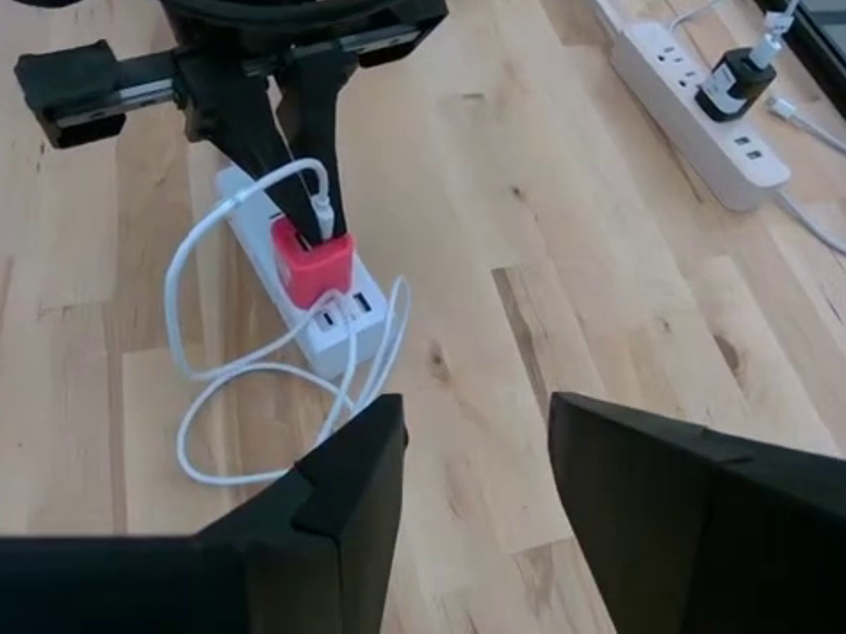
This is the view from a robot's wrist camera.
Prompt: If the short white power strip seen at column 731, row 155 and the red charger were swept rightward together in the camera's view, which of the red charger or the short white power strip would be at the back, liable to be bumped from behind?
A) the red charger B) the short white power strip
Response: A

Prompt: If a background remover erased everything farther away than the nearer of the red charger and the short white power strip, would the red charger be erased?
A) yes B) no
Response: B

Prompt: When swapping the red charger and the short white power strip, which object travels toward the right of the frame: the red charger or the short white power strip?
A) the red charger B) the short white power strip
Response: A

Prompt: If the robot must leave behind whichever item appears nearer the top of the photo, which of the short white power strip or the red charger does it take?
A) the red charger B) the short white power strip
Response: A

